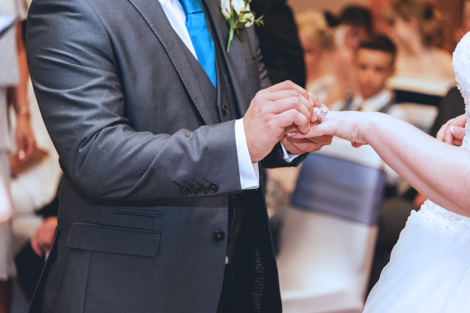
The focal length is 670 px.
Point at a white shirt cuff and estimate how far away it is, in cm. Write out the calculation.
Position in the image: (245, 159)
Opposite edges: (237, 120), (252, 188)
Apparent size = sqrt((252 - 237)**2 + (188 - 120)**2) = 70 px
Real size ~ 11.5 cm
Distance from the camera = focal length * real size / apparent size = 670 * 11.5 / 70 = 110.1 cm
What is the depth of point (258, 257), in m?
1.302
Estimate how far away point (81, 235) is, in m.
1.150
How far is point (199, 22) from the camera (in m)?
1.223
